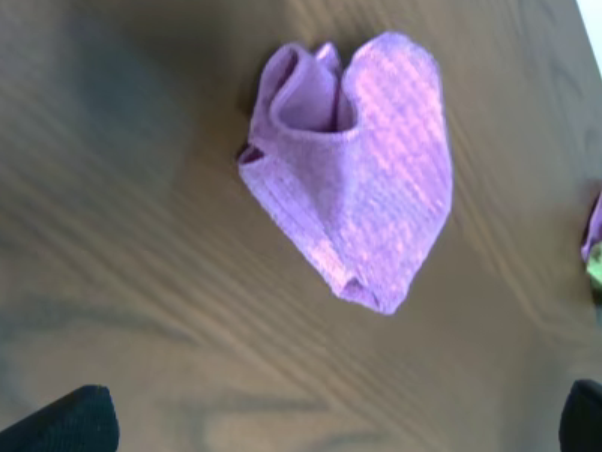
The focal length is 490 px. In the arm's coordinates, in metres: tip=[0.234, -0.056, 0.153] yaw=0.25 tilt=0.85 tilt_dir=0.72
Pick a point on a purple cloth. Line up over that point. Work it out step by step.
Purple cloth: pixel (344, 159)
Going straight down, the gripper lands at: (61, 281)
Error right in the image ≈ 0.100 m
Error up in the image ≈ 0.053 m
Image right, in the arm's axes = (cos(yaw), sin(yaw)) = (cos(0.25), sin(0.25)) = (0.969, 0.247)
Image up, in the arm's axes = (-sin(yaw), cos(yaw)) = (-0.247, 0.969)
Move = error right × image right + error up × image up = 0.100 × (0.969, 0.247) + 0.053 × (-0.247, 0.969) = (0.084, 0.076) m
New position = tip + move = (0.234, -0.056) + (0.084, 0.076) = (0.318, 0.020) m
Distance to move = √(0.084² + 0.076²) = 0.113 m
Lined up already (within 0.02 m)? 0.113 ≥ 0.02, so no
